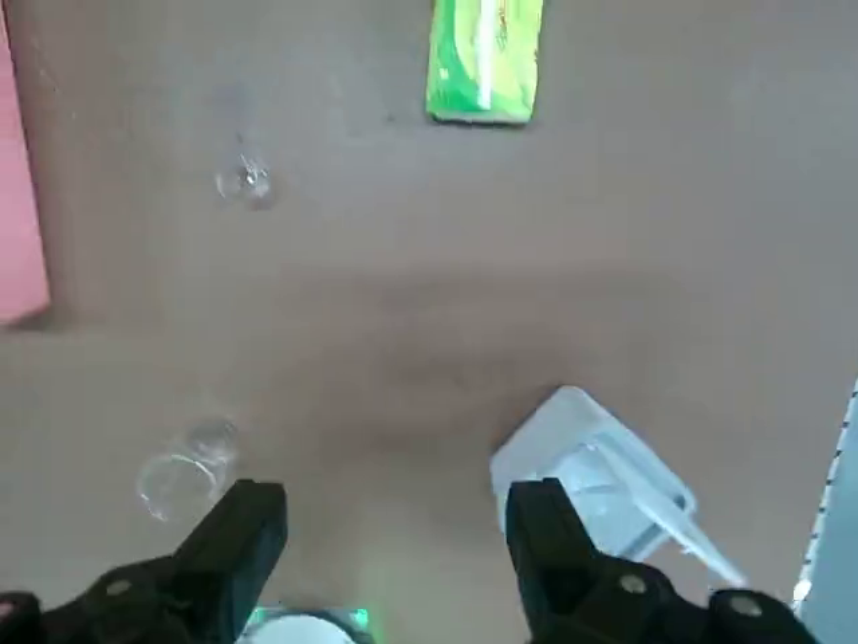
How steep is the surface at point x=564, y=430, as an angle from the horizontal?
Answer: About 90°
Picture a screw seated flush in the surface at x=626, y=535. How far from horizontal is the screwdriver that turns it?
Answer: About 21°
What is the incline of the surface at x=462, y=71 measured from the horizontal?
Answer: About 23°
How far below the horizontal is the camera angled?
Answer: About 74°
